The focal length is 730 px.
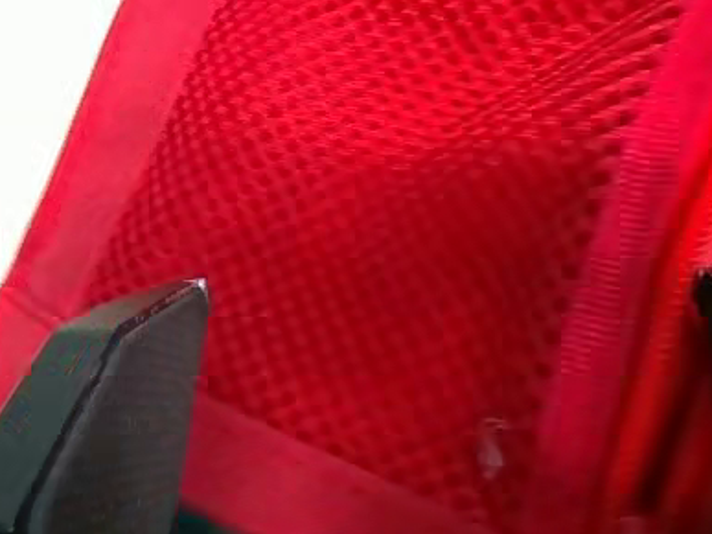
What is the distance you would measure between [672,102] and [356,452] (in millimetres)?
68

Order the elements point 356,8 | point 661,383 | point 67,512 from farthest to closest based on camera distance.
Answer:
point 356,8 → point 661,383 → point 67,512

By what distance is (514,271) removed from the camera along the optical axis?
104 millimetres

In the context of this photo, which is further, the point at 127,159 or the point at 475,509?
the point at 127,159

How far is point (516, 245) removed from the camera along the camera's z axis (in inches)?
4.11

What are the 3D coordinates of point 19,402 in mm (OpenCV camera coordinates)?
(-31, 12, 68)

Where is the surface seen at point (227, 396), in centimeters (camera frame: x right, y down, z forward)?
(-2.1, 2.1, 12.0)

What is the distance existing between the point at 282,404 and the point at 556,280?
47 millimetres

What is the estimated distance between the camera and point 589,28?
0.113 metres

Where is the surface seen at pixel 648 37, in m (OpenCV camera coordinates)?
(0.044, -0.035, 0.106)

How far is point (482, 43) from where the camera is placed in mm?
120

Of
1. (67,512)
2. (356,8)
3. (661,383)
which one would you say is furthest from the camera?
(356,8)

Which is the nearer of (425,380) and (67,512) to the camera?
(67,512)

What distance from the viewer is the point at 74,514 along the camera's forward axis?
0.065m

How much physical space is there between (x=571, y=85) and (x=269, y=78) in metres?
0.061

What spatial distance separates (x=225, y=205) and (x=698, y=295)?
0.080 m

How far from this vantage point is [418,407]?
10.6cm

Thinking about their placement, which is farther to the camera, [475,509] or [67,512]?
[475,509]

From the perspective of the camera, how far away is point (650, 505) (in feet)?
0.291

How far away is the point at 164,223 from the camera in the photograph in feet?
0.449

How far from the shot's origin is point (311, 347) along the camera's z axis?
117 millimetres

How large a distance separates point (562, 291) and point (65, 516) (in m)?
0.066
